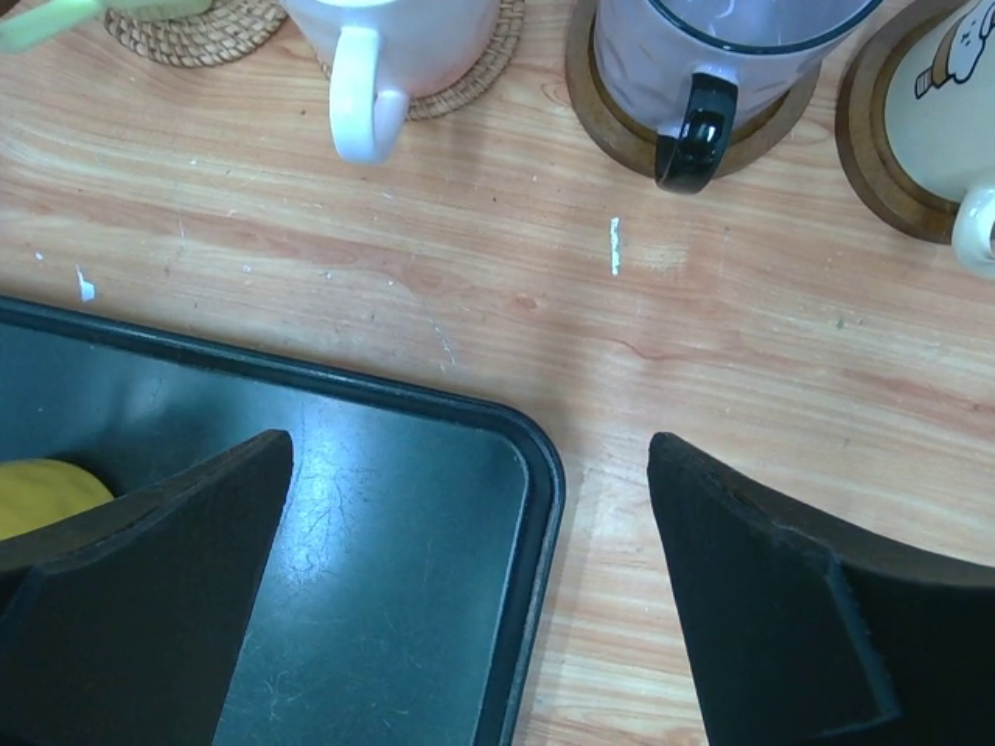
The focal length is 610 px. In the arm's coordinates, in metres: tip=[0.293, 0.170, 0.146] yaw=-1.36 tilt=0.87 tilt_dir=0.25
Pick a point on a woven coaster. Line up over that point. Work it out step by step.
Woven coaster: pixel (233, 30)
Where the gripper would land: (489, 415)
Gap right in the image ≈ -0.120 m
Gap up in the image ≈ 0.176 m
Image right, in the arm's axes = (cos(yaw), sin(yaw)) = (cos(-1.36), sin(-1.36)) = (0.209, -0.978)
Image up, in the arm's axes = (-sin(yaw), cos(yaw)) = (0.978, 0.209)
Move = gap right × image right + gap up × image up = -0.120 × (0.209, -0.978) + 0.176 × (0.978, 0.209) = (0.147, 0.154) m
New position = tip + move = (0.293, 0.170) + (0.147, 0.154) = (0.440, 0.324) m
Distance to move = √(0.147² + 0.154²) = 0.213 m
Lined up before moving (within 0.02 m)? 0.213 ≥ 0.02, so no
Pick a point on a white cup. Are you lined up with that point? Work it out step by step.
White cup: pixel (392, 53)
Where the gripper would land: (489, 415)
Gap right in the image ≈ -0.032 m
Gap up in the image ≈ 0.132 m
Image right, in the arm's axes = (cos(yaw), sin(yaw)) = (cos(-1.36), sin(-1.36)) = (0.209, -0.978)
Image up, in the arm's axes = (-sin(yaw), cos(yaw)) = (0.978, 0.209)
Move = gap right × image right + gap up × image up = -0.032 × (0.209, -0.978) + 0.132 × (0.978, 0.209) = (0.122, 0.059) m
New position = tip + move = (0.293, 0.170) + (0.122, 0.059) = (0.415, 0.229) m
Distance to move = √(0.122² + 0.059²) = 0.136 m
Lined up (within 0.02 m)? 0.136 ≥ 0.02, so no
